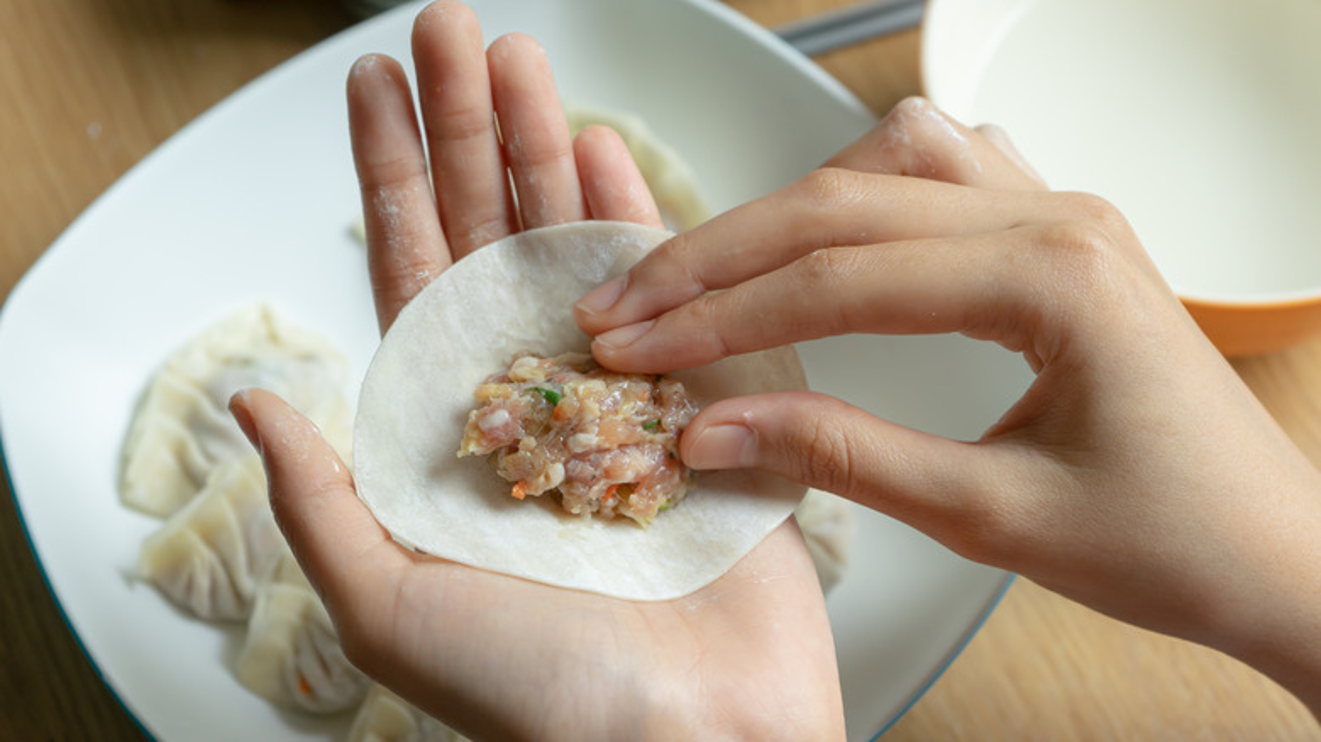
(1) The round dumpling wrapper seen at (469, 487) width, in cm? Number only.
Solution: 8.5
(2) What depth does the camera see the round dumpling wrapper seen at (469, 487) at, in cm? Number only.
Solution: 26.4
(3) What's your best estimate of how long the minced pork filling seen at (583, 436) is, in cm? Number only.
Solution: 4.4
